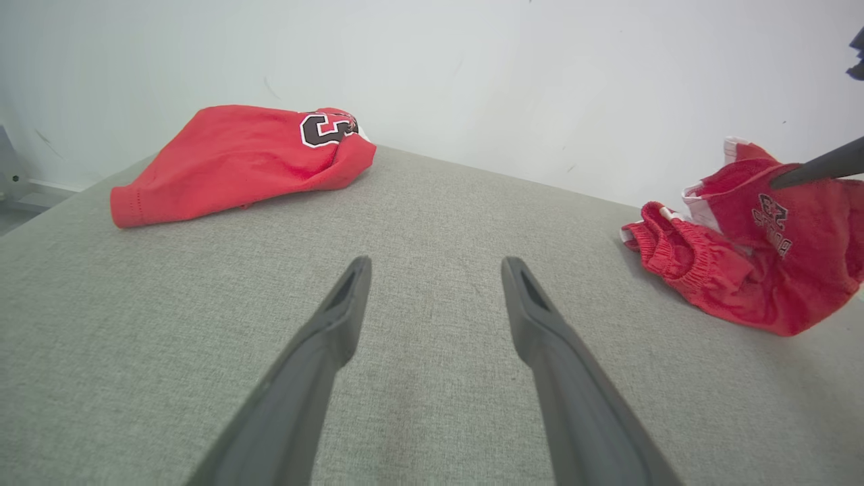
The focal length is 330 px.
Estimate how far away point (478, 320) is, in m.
0.227
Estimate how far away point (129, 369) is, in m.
0.162
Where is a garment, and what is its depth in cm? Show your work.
Position in the image: (742, 270)
Opposite edges: (720, 316), (775, 160)
Span in pixels = √((775 - 720)² + (316 - 160)²) = 165 px
True span ≈ 13.8 cm
Distance = focal length · true span / span in pixels = 330 · 13.8 / 165 = 27.6 cm
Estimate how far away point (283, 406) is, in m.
0.059
